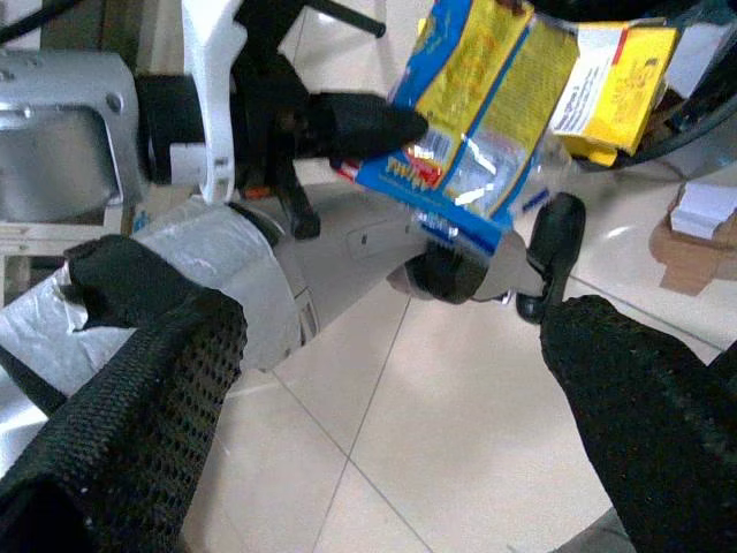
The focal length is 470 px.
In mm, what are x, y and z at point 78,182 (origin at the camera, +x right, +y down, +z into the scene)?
(-108, -34, 170)

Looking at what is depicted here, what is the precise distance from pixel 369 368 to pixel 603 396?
804 millimetres

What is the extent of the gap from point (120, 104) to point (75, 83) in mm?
14

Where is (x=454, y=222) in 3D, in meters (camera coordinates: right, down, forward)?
(0.044, -0.028, 0.249)

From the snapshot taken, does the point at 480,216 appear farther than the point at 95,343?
Yes

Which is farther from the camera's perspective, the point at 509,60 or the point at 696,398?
the point at 509,60

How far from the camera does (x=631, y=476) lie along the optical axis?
2.87 inches

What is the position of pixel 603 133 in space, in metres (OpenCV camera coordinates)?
(0.187, -0.114, 0.373)

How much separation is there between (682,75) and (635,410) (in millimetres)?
408

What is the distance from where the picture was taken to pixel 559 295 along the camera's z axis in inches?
24.93

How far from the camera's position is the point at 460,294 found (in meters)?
0.376

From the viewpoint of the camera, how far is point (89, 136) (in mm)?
163

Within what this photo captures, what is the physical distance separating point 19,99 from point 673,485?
0.644ft

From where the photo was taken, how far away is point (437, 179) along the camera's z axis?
0.247 m

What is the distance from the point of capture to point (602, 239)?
60.4 centimetres

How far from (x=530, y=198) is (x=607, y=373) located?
0.669ft

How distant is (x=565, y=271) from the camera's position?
622mm

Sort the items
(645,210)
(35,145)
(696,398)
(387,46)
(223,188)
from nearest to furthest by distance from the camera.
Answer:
(696,398) < (35,145) < (223,188) < (645,210) < (387,46)

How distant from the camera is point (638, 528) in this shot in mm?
72

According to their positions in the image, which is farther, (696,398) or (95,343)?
(95,343)

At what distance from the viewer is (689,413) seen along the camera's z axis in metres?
0.061

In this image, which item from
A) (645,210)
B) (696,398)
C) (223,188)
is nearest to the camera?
(696,398)

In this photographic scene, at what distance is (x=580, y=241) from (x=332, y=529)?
31.32 inches
